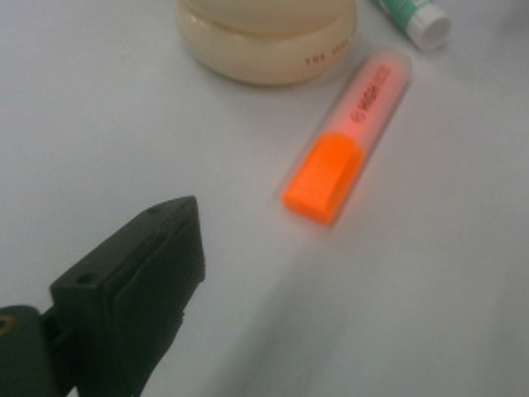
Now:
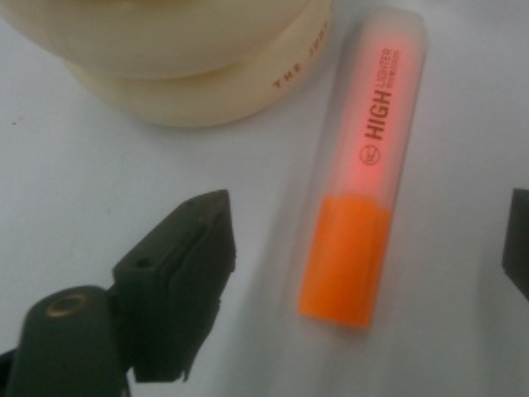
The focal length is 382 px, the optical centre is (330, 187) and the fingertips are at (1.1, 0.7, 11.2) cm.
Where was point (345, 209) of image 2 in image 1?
[333, 141]
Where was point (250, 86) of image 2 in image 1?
[286, 54]
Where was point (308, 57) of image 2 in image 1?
[331, 53]
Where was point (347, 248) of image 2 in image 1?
[327, 163]
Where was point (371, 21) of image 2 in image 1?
[375, 54]
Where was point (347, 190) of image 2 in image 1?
[336, 131]
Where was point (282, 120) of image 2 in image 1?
[302, 97]
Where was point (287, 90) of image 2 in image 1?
[311, 75]
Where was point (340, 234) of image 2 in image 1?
[324, 154]
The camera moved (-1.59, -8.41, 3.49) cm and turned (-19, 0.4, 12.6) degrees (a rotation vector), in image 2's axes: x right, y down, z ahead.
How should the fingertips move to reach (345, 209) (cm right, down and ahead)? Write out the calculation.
In image 1: (333, 141)
Lens distortion: small
With the camera's turn undone = (333, 141) rotated by (19, -0.4, -12.6) degrees = (304, 4)
Parallax in y = 4 - 209 = -205 px
Pixels from centre = 4 - 187 = -183 px
Depth = (focal length * move down - pixels from centre * move ahead) / parallax = (382 * (-8.41) - (-183) * 3.49) / (-205) = (-3212.62 - (-638.67)) / (-205) = -2573.95 / (-205) = 12.6 cm
Right of the camera = (x - centre x) * depth / focal length = (345 - 330) * 12.6 / 382 = 0.5 cm
Down from the camera = (y - centre y) * depth / focal length = (209 - 187) * 12.6 / 382 = 0.7 cm
From the fingertips = (right, down, depth) - fingertips = (0.5, 0.7, 12.6) - (1.1, 0.7, 11.2) = (-0.6, 0.0, 1.4) cm
Between the fingers? maybe
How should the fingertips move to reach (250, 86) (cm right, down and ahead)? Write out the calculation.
In image 1: (286, 54)
Lens distortion: small
With the camera's turn undone = (286, 54) rotated by (19, -0.4, -12.6) degrees = (225, -95)
Parallax in y = -95 - 86 = -181 px
Pixels from centre = -95 - 187 = -282 px
Depth = (focal length * move down - pixels from centre * move ahead) / parallax = (382 * (-8.41) - (-282) * 3.49) / (-181) = (-3212.62 - (-984.18)) / (-181) = -2228.44 / (-181) = 12.3 cm
Right of the camera = (x - centre x) * depth / focal length = (250 - 330) * 12.3 / 382 = -2.6 cm
Down from the camera = (y - centre y) * depth / focal length = (86 - 187) * 12.3 / 382 = -3.3 cm
From the fingertips = (right, down, depth) - fingertips = (-2.6, -3.3, 12.3) - (1.1, 0.7, 11.2) = (-3.7, -4.0, 1.1) cm
Between the fingers? no
